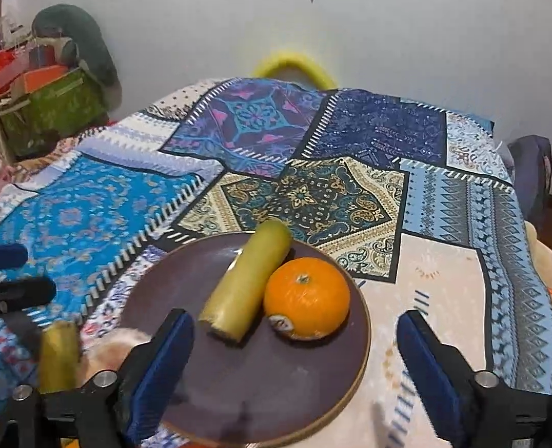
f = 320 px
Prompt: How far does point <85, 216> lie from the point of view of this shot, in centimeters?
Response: I'd say 34.0 cm.

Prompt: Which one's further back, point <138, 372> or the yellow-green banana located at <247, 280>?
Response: The yellow-green banana located at <247, 280> lies farther out.

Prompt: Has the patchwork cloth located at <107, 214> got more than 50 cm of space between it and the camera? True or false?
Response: false

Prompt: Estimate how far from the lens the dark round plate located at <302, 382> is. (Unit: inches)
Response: The dark round plate located at <302, 382> sits about 8.0 in away.

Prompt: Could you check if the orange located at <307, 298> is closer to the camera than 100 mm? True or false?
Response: false

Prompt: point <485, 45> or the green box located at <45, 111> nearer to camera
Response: The closer one is point <485, 45>.

